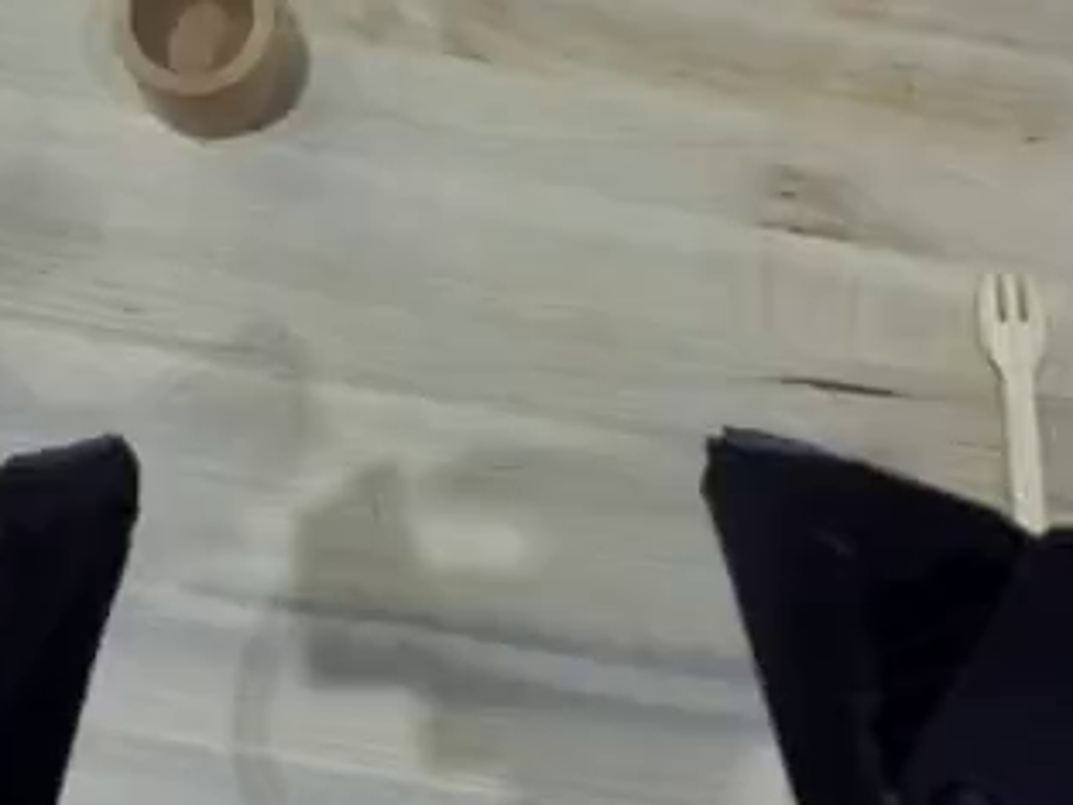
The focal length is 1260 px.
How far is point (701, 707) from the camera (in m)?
0.48
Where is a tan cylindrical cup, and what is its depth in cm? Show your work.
Pixel: (210, 49)
Edge pixels: (138, 81), (279, 3)
Size in pixels = √((279 − 138)² + (81 − 3)²) = 161 px
Actual size ≈ 5.6 cm
Distance from the camera = focal length × actual size / size in pixels = 1260 × 5.6 / 161 = 43.8 cm
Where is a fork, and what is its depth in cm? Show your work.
Pixel: (1009, 310)
Edge pixels: (1011, 275), (1011, 491)
Size in pixels = 491 − 275 = 216 px
Actual size ≈ 8.6 cm
Distance from the camera = focal length × actual size / size in pixels = 1260 × 8.6 / 216 = 50.2 cm
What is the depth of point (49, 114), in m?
0.49
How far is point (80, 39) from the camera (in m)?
0.49
